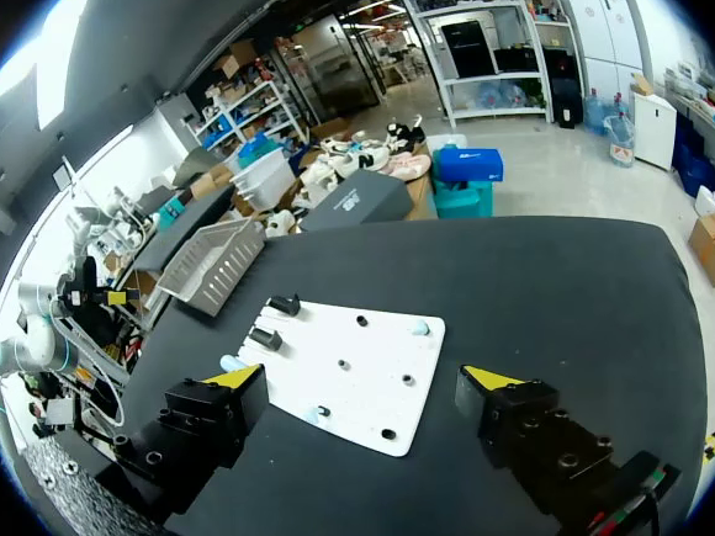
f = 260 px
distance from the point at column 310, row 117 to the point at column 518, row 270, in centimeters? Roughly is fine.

Around 360 centimeters.

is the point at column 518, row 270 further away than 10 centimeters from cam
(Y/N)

Y.

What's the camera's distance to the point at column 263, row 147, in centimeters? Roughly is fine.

Around 242 centimeters.

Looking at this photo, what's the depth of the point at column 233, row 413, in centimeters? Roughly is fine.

Around 7 centimeters.

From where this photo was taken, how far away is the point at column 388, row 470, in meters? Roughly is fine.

Around 0.20 meters.

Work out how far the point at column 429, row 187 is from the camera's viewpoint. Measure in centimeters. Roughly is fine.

Around 104 centimeters.

